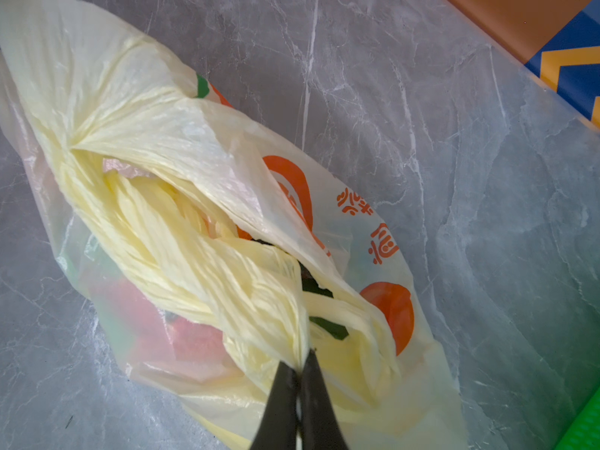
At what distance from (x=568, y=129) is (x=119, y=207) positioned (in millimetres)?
460

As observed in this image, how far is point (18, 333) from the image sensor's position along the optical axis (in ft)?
0.789

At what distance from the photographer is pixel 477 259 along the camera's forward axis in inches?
10.42

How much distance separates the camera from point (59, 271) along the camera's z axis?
0.253m

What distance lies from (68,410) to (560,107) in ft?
2.000

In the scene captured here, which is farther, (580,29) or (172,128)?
(580,29)

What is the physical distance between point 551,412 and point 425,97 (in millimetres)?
328

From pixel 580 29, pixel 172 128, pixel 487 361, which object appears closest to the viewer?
pixel 172 128

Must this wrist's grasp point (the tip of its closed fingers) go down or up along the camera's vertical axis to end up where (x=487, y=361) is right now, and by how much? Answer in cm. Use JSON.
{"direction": "down", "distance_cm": 7.5}

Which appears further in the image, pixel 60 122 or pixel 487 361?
pixel 487 361

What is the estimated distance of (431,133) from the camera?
294mm

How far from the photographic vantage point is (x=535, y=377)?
0.242 m

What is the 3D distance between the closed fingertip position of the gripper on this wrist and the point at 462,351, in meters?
0.228

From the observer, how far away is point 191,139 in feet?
0.322

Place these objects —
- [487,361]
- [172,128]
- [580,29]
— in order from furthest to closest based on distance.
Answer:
[580,29], [487,361], [172,128]

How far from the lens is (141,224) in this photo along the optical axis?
103mm

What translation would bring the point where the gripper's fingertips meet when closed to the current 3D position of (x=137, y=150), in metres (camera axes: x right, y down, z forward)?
(-0.066, -0.076, 0.006)

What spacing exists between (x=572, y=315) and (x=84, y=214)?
40.7 centimetres

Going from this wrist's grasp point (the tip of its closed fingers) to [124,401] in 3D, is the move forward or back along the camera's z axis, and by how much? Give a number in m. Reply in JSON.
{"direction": "forward", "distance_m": 0.136}

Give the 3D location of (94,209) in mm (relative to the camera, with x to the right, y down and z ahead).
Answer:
(-86, -6, 107)

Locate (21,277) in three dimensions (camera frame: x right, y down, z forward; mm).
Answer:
(-272, 48, 251)

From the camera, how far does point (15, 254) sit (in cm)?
25.5

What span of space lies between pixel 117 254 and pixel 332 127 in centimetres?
24.7

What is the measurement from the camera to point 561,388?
241 millimetres

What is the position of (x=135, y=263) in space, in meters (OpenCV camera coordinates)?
(-0.069, 0.015, 0.106)

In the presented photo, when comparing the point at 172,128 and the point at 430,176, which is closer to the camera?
the point at 172,128

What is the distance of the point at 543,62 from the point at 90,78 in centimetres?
49.1
